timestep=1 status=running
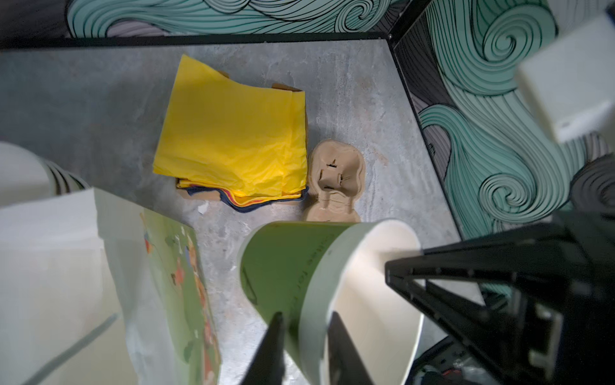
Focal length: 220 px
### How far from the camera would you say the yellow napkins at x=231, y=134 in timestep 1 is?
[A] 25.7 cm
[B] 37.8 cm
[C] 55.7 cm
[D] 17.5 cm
[B]

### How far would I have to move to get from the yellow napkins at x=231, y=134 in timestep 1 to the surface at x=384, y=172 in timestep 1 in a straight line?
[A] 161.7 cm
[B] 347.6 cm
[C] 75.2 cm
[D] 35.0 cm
[D]

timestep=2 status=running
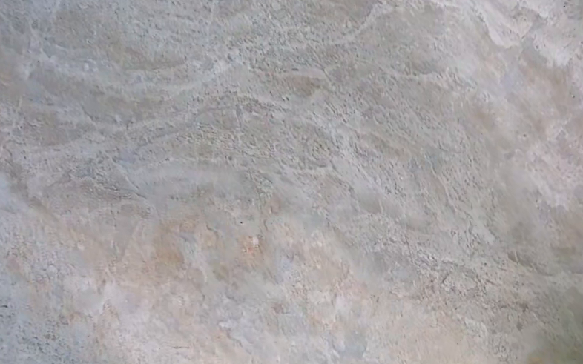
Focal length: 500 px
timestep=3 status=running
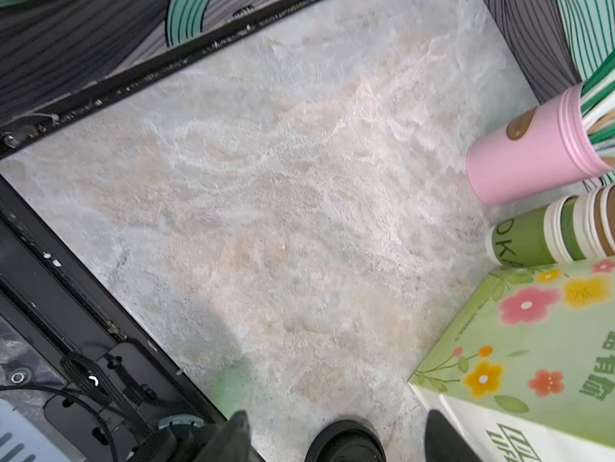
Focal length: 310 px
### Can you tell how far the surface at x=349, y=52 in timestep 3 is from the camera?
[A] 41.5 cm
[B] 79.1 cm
[A]

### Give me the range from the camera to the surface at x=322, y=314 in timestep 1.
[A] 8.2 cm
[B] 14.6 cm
[A]

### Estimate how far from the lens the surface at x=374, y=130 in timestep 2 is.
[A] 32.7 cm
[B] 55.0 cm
[A]

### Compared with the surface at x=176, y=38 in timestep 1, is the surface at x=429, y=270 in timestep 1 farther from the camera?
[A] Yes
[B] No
[B]

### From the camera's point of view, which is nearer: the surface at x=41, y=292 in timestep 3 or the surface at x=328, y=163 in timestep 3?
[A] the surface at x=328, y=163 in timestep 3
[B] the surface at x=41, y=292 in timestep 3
[B]

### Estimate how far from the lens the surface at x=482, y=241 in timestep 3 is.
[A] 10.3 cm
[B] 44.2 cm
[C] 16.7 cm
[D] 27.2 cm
[B]

